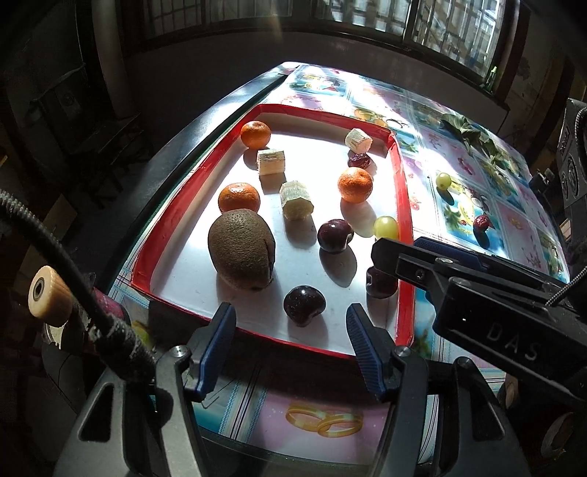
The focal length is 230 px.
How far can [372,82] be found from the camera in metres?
0.45

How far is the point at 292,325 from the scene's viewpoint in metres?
0.15

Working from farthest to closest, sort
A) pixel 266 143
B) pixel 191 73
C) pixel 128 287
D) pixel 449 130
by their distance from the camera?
pixel 191 73 → pixel 449 130 → pixel 266 143 → pixel 128 287

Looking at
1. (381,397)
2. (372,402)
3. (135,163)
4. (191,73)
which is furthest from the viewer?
(135,163)

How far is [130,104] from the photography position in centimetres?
112.3

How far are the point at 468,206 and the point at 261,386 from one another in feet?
1.08

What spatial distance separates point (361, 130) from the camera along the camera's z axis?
0.25 meters

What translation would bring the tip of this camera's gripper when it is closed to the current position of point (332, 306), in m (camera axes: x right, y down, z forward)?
(0.031, 0.009, 0.033)

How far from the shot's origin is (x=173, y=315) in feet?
0.50

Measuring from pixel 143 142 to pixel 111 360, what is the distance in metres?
1.66

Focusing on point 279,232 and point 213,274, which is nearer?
point 213,274

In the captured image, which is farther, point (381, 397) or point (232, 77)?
point (232, 77)

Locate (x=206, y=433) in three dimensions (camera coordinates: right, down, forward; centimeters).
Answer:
(-5.8, 12.8, 10.8)

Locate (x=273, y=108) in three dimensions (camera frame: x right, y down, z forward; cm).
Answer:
(-2.6, -20.3, 28.4)

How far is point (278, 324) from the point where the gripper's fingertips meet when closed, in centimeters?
3.2

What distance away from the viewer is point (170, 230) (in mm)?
178

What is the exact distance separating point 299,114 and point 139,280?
28.7cm

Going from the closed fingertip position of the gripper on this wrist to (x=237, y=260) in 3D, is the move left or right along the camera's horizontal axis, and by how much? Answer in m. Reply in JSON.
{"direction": "left", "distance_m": 0.034}

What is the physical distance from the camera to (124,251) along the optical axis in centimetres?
17.9

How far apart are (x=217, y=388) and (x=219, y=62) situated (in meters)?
1.55

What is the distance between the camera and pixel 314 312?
144mm

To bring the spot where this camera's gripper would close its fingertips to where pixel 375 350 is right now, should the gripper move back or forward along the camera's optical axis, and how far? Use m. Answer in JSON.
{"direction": "back", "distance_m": 0.053}

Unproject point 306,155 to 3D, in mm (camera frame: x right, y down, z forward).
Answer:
(18, -113, 259)

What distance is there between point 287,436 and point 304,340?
0.236 ft

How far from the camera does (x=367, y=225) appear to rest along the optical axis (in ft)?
0.68

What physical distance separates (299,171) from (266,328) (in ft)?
0.55

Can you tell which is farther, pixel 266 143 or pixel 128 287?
pixel 266 143
